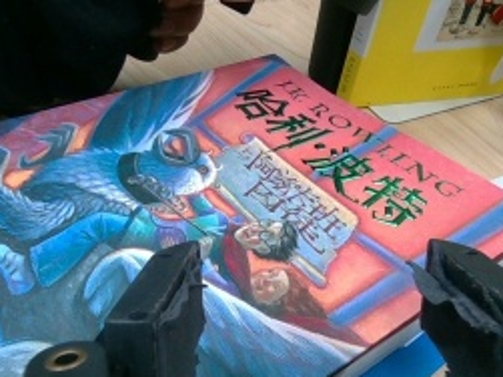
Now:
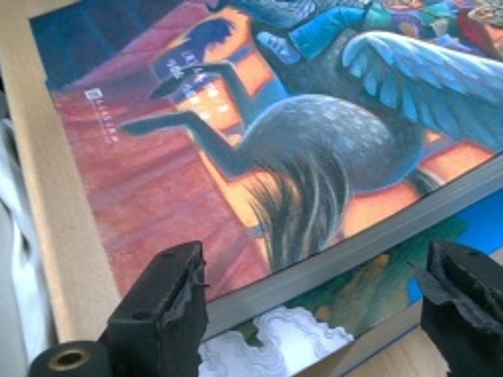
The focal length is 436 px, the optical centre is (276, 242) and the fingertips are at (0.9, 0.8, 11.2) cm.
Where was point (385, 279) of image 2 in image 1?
out of view
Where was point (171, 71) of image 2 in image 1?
out of view
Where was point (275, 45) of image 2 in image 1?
[9, 264]
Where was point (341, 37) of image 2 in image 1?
[92, 255]
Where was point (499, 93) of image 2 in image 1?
[241, 353]
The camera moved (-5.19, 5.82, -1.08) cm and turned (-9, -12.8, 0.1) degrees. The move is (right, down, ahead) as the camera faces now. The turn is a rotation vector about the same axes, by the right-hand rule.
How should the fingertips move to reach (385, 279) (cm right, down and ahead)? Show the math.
Match in image 1: out of view, so can't triangulate
Estimated depth: about 12.8 cm
Right of the camera = (x - centre x) * depth / focal length = (385 - 276) * 12.8 / 436 = 3.2 cm
Down from the camera = (y - centre y) * depth / focal length = (279 - 242) * 12.8 / 436 = 1.1 cm
Offset = (right, down, depth) - fingertips = (3.2, 1.1, 12.8) - (0.9, 0.8, 11.2) = (2.3, 0.3, 1.6) cm
Would the fingertips close on that exact spot? maybe
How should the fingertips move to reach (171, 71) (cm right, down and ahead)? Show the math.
Match in image 1: out of view, so can't triangulate
Estimated depth: about 15.9 cm
Right of the camera = (x - centre x) * depth / focal length = (171 - 276) * 15.9 / 436 = -3.8 cm
Down from the camera = (y - centre y) * depth / focal length = (71 - 242) * 15.9 / 436 = -6.2 cm
Offset = (right, down, depth) - fingertips = (-3.8, -6.2, 15.9) - (0.9, 0.8, 11.2) = (-4.7, -7.0, 4.7) cm
Would the fingertips close on that exact spot? no
